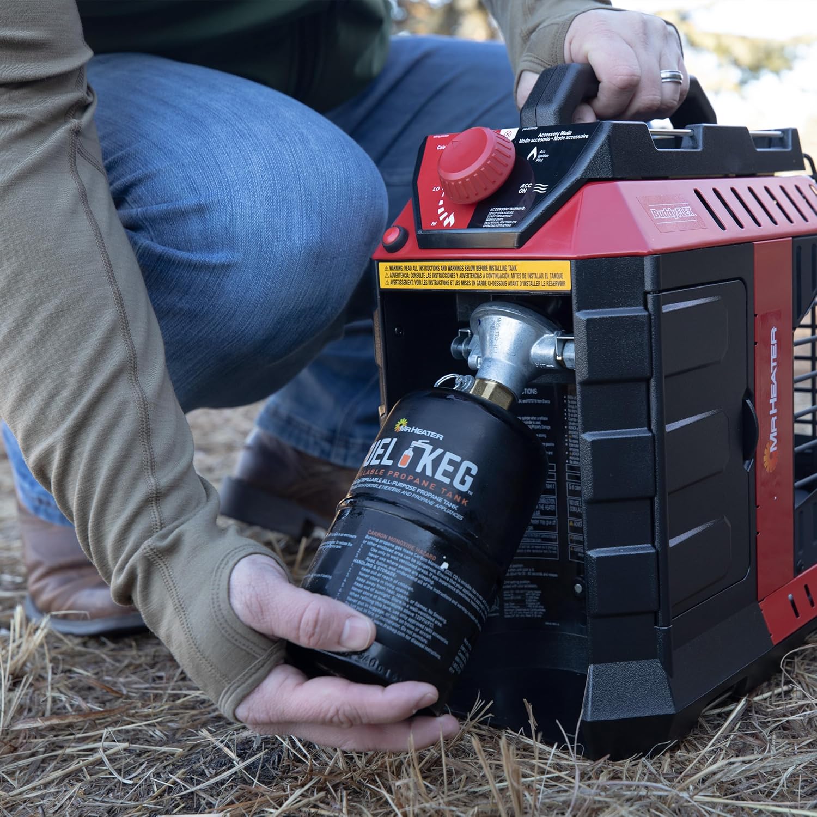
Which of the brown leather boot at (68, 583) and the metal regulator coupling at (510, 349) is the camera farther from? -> The brown leather boot.
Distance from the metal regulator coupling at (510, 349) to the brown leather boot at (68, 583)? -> Around 50.1 cm.
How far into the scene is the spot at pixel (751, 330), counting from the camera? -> Around 83.7 cm.
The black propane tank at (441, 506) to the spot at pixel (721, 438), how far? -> Around 19.0 cm.
